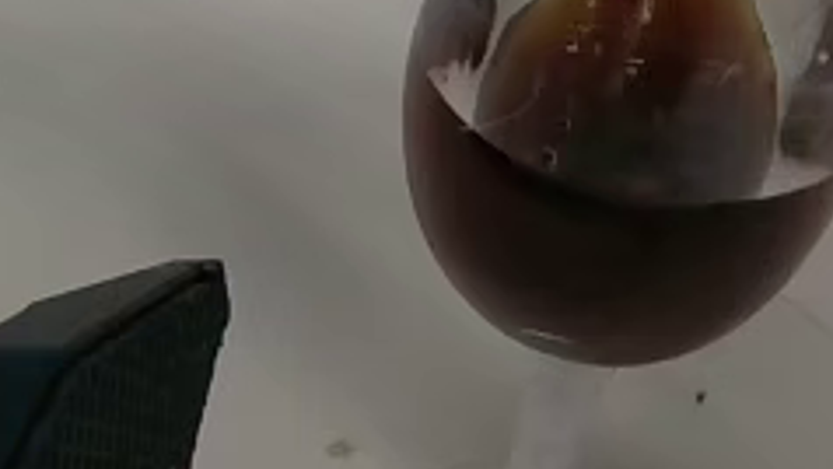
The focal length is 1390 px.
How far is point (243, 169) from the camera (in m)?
0.383
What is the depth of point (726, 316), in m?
0.204
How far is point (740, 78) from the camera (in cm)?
18.0
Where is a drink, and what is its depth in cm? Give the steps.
Location: (593, 278)
Endpoints: (413, 190), (779, 286)
Size in pixels = √((779 − 413)² + (286 − 190)²) = 378 px
Real size ≈ 5.6 cm
Distance = focal length × real size / size in pixels = 1390 × 5.6 / 378 = 20.6 cm
